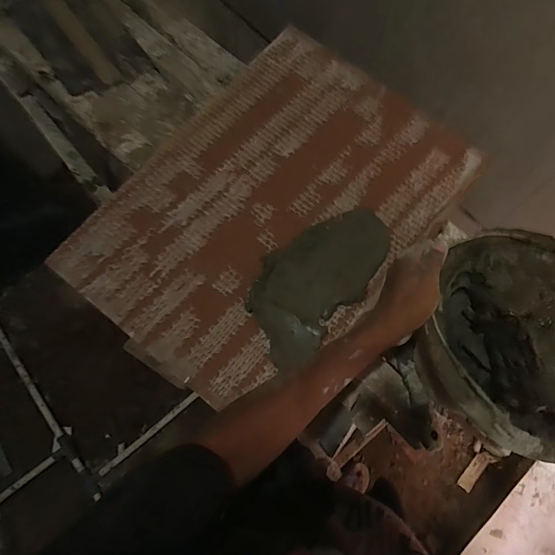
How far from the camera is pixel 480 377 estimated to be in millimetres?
421

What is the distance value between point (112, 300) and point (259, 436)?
329 millimetres

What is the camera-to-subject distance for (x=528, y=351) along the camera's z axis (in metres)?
0.31

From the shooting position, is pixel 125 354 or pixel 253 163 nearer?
pixel 253 163

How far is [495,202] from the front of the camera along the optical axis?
884mm

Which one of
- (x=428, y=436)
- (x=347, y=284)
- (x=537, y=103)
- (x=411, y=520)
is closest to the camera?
(x=428, y=436)

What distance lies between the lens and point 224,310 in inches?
22.27

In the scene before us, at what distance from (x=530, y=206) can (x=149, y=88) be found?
84.4 cm

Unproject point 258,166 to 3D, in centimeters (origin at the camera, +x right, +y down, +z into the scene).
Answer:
(-2.9, -18.0, 64.1)

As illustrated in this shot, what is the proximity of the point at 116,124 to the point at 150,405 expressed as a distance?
42.05 inches

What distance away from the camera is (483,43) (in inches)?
27.74

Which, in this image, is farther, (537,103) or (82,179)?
(82,179)

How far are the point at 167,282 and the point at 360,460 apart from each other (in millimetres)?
1094

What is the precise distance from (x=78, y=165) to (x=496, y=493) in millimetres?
1655

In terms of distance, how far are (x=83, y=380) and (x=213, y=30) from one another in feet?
4.52

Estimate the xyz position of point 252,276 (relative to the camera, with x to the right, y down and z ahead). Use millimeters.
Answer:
(-36, 1, 579)

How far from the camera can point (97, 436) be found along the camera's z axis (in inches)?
57.64

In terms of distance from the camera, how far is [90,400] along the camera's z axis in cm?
150.9

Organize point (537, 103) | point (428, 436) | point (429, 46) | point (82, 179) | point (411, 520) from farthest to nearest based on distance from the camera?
point (411, 520)
point (82, 179)
point (429, 46)
point (537, 103)
point (428, 436)

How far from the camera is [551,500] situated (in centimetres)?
115.7

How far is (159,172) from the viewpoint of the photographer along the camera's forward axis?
0.64 metres

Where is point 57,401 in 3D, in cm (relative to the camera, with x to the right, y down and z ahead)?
(-85.8, 49.3, 147.4)
